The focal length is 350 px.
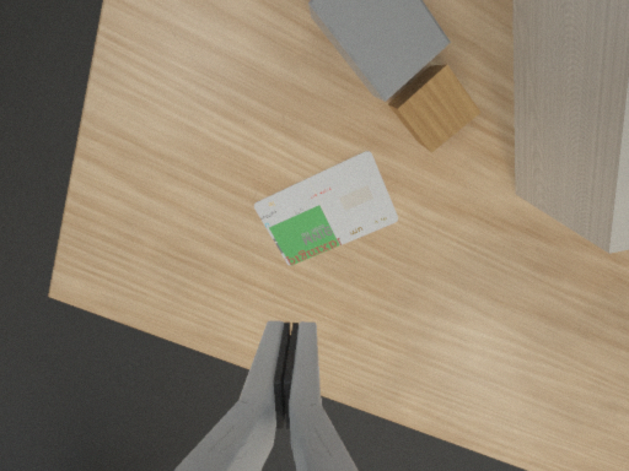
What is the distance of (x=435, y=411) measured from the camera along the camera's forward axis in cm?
32.1

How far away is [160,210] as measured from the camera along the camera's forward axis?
243mm

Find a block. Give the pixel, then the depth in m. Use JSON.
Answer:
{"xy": [381, 38], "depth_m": 0.156}

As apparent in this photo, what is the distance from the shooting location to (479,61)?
0.656ft

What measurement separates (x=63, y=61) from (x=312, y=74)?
828 millimetres

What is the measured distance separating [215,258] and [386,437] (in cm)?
126.3

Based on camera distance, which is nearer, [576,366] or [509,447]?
[576,366]

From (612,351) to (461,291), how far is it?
0.473ft

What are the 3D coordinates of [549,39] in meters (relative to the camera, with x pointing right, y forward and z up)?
(0.111, 0.165, 0.092)

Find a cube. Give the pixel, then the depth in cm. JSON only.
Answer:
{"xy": [434, 107], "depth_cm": 18.2}

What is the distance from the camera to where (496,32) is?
194mm

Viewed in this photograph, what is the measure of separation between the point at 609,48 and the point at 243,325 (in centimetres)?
26.8

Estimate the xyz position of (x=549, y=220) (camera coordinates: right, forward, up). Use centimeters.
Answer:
(16.1, 24.0, 1.0)

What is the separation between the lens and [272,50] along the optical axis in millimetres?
200

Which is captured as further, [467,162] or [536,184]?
[467,162]

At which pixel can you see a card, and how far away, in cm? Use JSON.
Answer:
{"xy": [328, 209], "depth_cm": 23.9}

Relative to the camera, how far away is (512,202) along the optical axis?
0.771ft

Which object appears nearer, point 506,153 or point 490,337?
point 506,153

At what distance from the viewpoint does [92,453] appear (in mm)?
1326

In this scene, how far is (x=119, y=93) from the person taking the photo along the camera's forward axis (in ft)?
0.693
